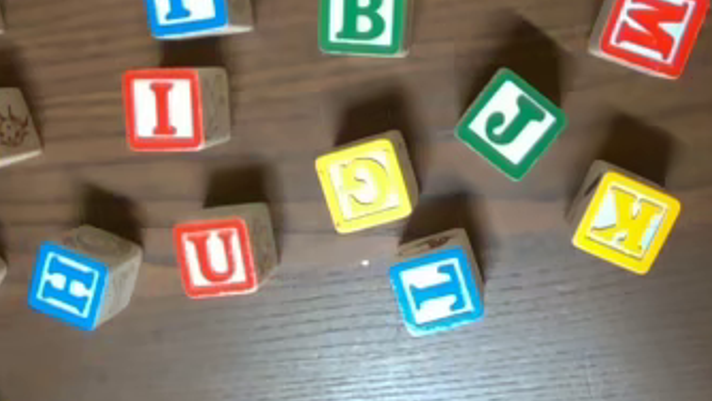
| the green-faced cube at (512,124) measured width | 1.2 in |
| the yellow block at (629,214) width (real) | 1.2 in |
